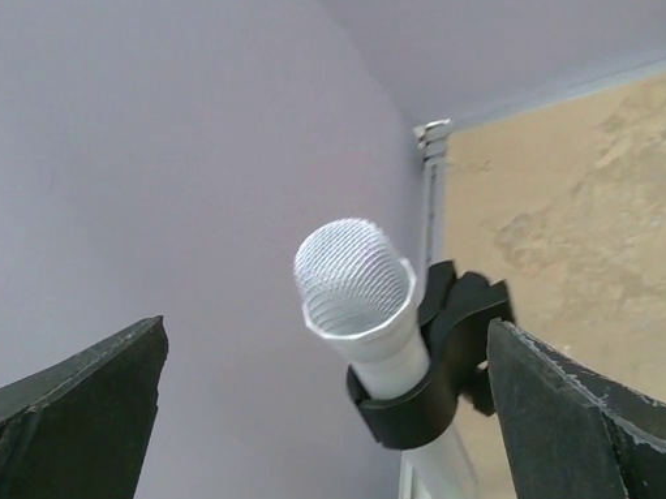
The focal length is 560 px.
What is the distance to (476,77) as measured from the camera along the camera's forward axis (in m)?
0.750

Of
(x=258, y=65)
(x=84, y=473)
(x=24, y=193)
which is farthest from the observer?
(x=258, y=65)

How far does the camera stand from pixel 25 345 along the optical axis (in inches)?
13.05

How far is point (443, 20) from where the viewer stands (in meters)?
0.687

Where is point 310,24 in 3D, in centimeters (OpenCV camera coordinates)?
(-2.6, -26.8, 65.8)

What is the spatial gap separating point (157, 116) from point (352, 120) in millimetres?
308

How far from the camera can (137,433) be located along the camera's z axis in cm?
12.7

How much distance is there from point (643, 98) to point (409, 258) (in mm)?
346

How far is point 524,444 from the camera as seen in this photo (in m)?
0.112

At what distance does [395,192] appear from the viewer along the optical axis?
2.508ft

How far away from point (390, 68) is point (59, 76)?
0.489 meters

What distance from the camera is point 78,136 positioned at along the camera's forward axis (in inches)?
15.04

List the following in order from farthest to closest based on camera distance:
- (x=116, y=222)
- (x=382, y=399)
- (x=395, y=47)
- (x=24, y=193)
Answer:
1. (x=395, y=47)
2. (x=116, y=222)
3. (x=24, y=193)
4. (x=382, y=399)

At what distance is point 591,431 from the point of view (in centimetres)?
8.2

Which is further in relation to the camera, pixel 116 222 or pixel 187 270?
pixel 187 270

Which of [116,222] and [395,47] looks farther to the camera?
[395,47]

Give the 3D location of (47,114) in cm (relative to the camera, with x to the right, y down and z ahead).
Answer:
(-18.5, -8.8, 36.7)

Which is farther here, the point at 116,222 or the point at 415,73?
the point at 415,73

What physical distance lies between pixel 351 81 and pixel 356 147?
9.3 centimetres

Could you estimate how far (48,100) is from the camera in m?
0.368

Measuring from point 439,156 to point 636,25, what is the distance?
0.968 feet

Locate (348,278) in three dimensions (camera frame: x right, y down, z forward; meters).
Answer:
(0.006, 0.011, 0.218)

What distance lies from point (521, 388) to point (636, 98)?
26.29 inches
